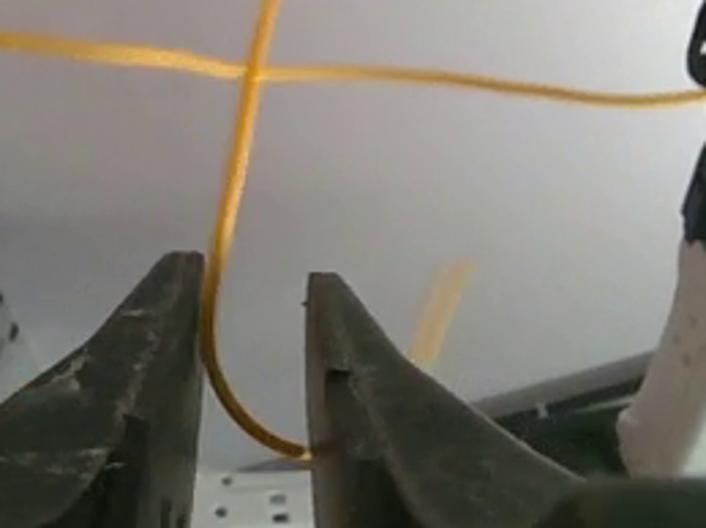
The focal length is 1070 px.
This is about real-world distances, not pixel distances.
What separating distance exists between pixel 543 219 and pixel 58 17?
1.284ft

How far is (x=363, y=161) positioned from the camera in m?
0.786

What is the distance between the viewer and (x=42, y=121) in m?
0.744

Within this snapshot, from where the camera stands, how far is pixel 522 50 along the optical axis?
753mm

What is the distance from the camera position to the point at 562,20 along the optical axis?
745 millimetres

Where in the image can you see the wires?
(252,69)

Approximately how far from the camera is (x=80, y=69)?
28.58 inches

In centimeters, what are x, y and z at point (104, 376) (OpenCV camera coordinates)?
(-2.3, 1.0, 9.8)

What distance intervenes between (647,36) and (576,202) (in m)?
0.137

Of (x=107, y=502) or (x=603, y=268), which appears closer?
(x=107, y=502)

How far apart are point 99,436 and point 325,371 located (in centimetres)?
2.7

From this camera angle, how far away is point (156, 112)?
0.752 meters

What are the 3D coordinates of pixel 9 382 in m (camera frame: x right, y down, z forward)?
(-0.257, 0.088, 0.788)

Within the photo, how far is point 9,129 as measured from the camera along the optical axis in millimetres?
745

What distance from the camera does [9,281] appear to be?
0.817 meters

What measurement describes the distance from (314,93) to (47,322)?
0.289 meters

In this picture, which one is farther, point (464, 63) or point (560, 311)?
point (560, 311)

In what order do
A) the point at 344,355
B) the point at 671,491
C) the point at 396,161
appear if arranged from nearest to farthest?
the point at 671,491, the point at 344,355, the point at 396,161
